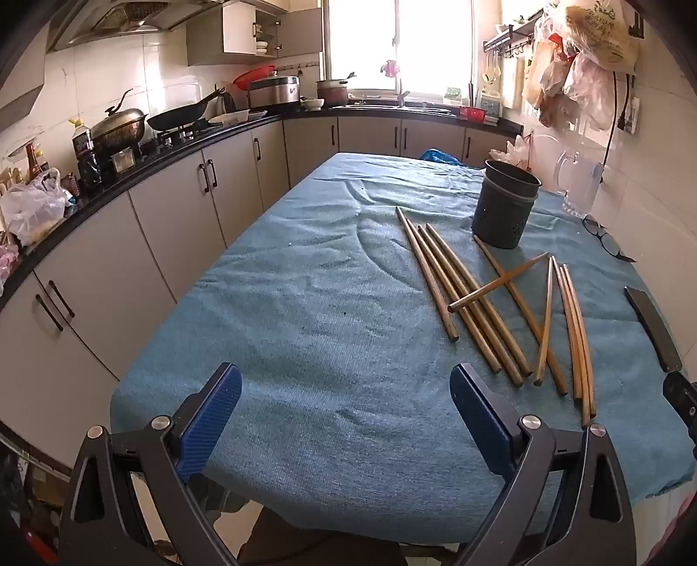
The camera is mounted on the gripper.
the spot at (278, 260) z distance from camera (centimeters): 28.7
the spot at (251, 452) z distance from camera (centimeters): 13.8
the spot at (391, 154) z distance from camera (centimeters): 141.6
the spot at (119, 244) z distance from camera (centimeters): 59.0
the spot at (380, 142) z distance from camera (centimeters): 138.3
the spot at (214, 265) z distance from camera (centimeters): 28.2
